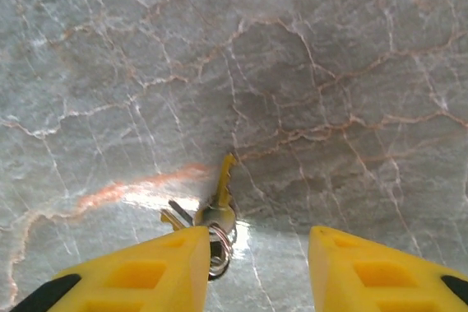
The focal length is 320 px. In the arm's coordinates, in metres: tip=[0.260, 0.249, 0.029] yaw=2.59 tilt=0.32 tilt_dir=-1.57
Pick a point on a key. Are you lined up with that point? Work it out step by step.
Key: at (224, 183)
Spot straight below the gripper: (267, 216)
Offset right in the image ≈ -0.014 m
Offset up in the image ≈ 0.011 m
Image right, in the arm's axes = (cos(yaw), sin(yaw)) = (cos(2.59), sin(2.59)) = (-0.852, 0.524)
Image up, in the arm's axes = (-sin(yaw), cos(yaw)) = (-0.524, -0.852)
Move = offset right × image right + offset up × image up = -0.014 × (-0.852, 0.524) + 0.011 × (-0.524, -0.852) = (0.006, -0.017) m
Target = tip + move = (0.260, 0.249) + (0.006, -0.017) = (0.266, 0.232) m
Length of the move = √(0.006² + (-0.017)²) = 0.018 m
Lined up (within 0.02 m)? 0.018 < 0.02, so yes
